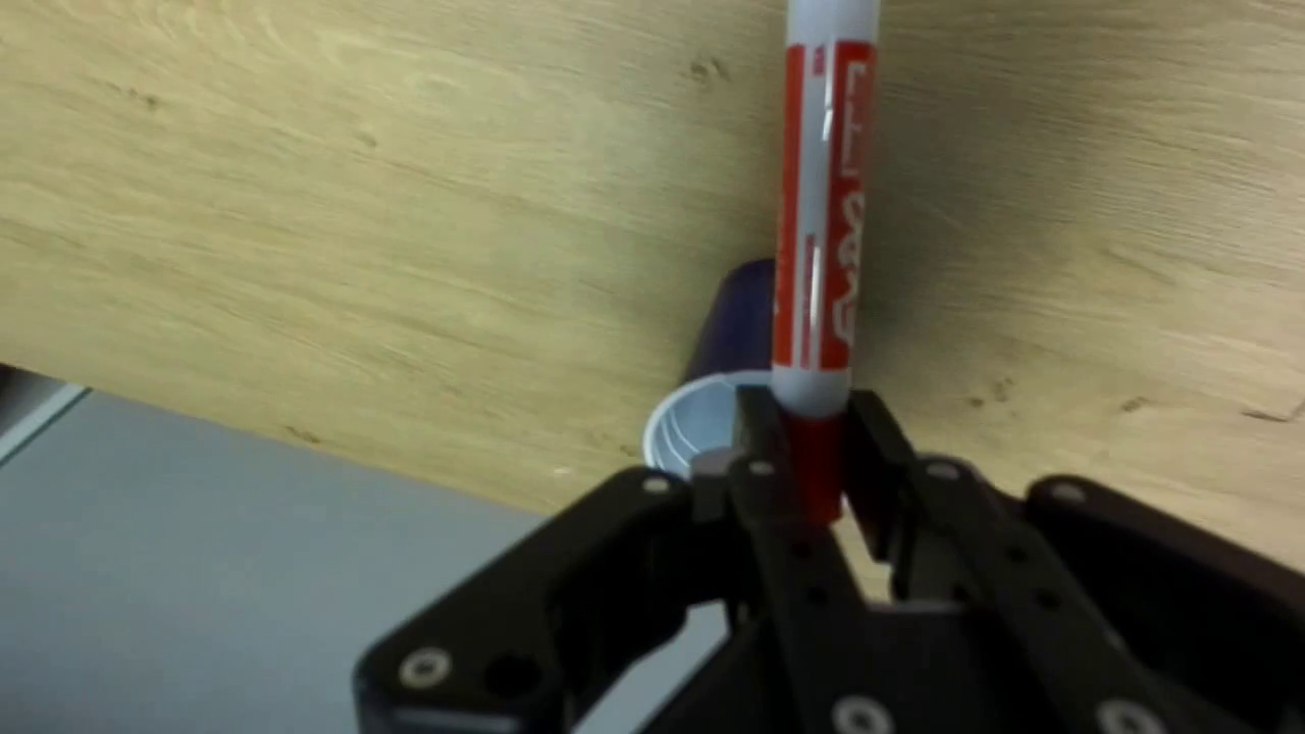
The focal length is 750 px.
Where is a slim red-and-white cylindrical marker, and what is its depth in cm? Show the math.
Position in the image: (808, 286)
Edges: (777, 256), (860, 260)
Size in pixels = sqrt((860 - 777)^2 + (260 - 256)^2) = 83 px
Physical size ≈ 1.6 cm
Distance = focal length * physical size / size in pixels = 750 * 1.6 / 83 = 14.5 cm
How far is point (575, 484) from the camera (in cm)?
54.3
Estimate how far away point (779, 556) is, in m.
0.096
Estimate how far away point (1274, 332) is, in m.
0.376
